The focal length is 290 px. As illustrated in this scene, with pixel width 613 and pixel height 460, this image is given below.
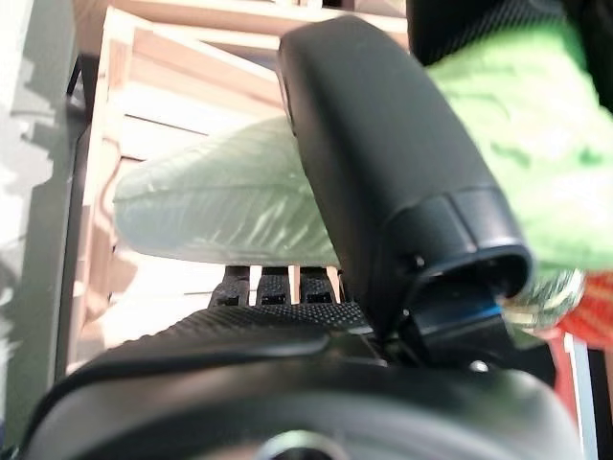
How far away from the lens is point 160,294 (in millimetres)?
450

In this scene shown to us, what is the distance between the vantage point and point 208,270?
0.49 metres

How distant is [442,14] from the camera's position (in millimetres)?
146

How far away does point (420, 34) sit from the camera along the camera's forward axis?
156mm

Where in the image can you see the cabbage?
(221, 205)

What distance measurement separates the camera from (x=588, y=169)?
0.08 metres

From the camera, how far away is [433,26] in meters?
0.15
